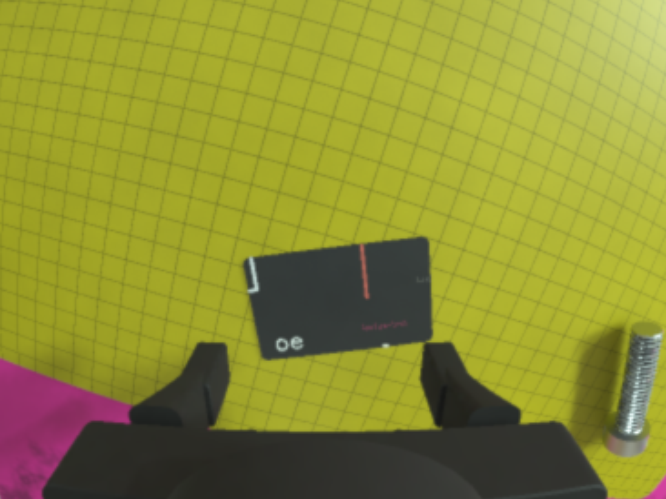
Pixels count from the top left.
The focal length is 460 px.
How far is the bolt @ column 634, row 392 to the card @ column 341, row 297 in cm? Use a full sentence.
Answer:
From the bolt @ column 634, row 392 to the card @ column 341, row 297 it is 17.7 centimetres.
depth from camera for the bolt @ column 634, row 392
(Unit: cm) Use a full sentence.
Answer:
In camera coordinates, the bolt @ column 634, row 392 has a depth of 21.6 centimetres.
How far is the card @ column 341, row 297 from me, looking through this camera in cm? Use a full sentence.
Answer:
Looking through the camera, the card @ column 341, row 297 is about 21.7 centimetres away.
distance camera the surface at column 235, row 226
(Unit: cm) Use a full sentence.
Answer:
The image puts the surface at column 235, row 226 at a depth of 20.6 centimetres.
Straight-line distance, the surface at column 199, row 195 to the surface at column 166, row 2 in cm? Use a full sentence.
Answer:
The direct distance between the surface at column 199, row 195 and the surface at column 166, row 2 works out to 9.0 centimetres.
